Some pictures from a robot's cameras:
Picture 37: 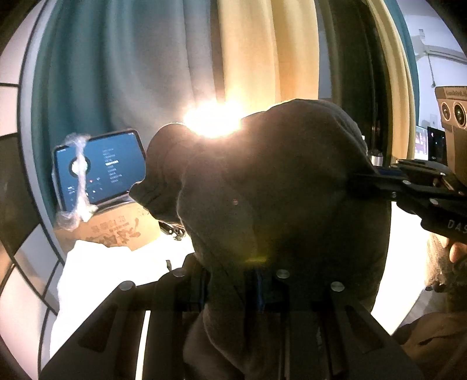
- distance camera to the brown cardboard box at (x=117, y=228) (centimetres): 32.8
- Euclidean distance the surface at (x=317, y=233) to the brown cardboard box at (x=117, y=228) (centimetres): 38.2
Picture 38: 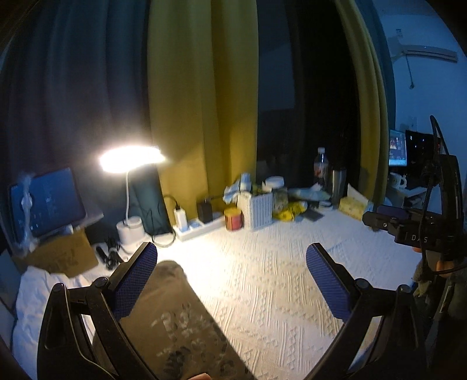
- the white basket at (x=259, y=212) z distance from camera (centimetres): 57.1
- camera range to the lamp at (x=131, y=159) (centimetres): 35.8
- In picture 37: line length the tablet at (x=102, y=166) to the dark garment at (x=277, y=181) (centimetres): 38.5
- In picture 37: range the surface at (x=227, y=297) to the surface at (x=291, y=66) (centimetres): 64.6
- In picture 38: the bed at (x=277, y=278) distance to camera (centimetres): 37.0
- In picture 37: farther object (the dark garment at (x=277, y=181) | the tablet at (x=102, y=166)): tablet
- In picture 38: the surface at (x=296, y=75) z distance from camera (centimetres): 94.2
